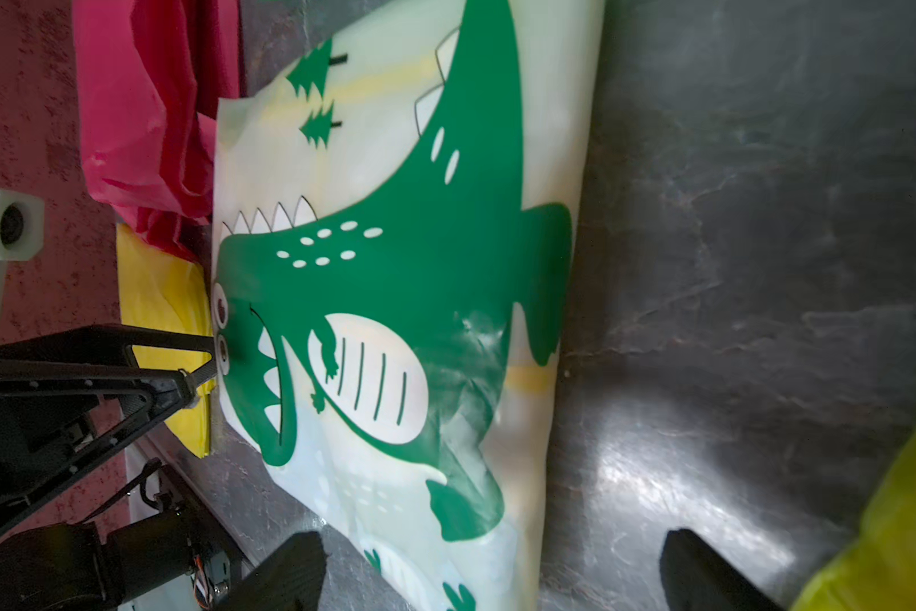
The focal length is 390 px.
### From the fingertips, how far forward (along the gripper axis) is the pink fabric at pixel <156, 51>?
Approximately 23.0 centimetres.

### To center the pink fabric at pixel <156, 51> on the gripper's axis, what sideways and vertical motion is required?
The gripper should go 21.3 centimetres to the left and 13.2 centimetres up.

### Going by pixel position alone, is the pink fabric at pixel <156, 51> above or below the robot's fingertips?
The pink fabric at pixel <156, 51> appears above the robot's fingertips in the photo.

